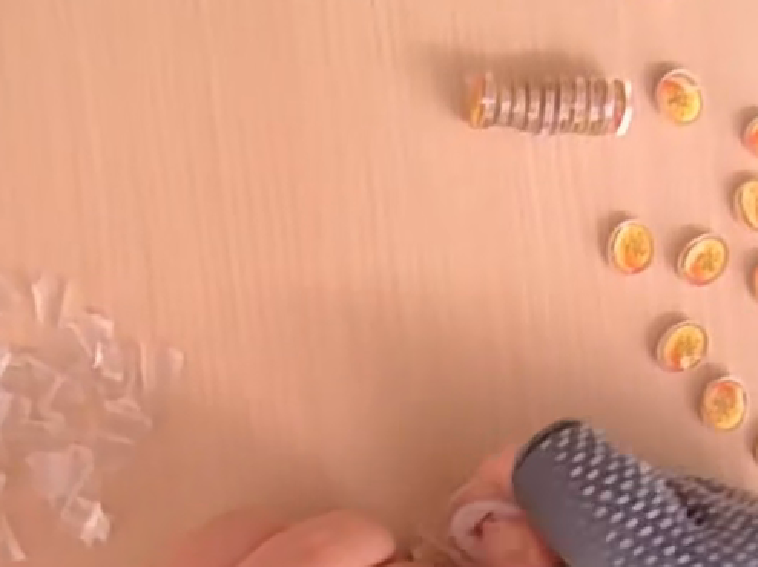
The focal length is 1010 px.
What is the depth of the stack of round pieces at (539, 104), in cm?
26.1
